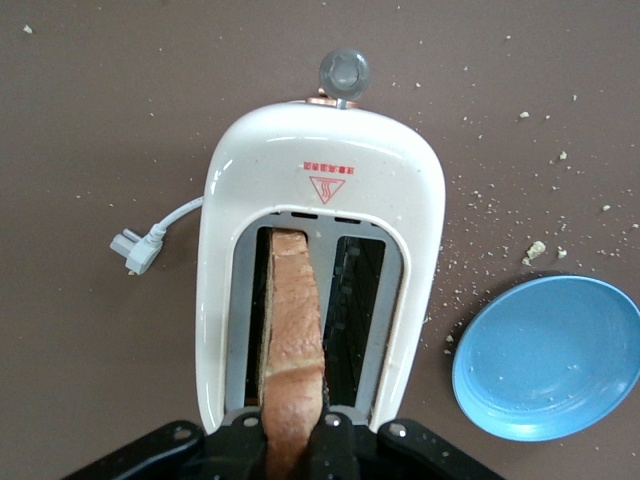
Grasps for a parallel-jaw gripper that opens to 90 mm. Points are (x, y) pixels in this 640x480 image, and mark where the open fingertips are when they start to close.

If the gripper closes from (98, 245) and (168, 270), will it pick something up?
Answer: Yes

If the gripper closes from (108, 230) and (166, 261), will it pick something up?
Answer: Yes

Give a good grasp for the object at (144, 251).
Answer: [[108, 209], [180, 264]]

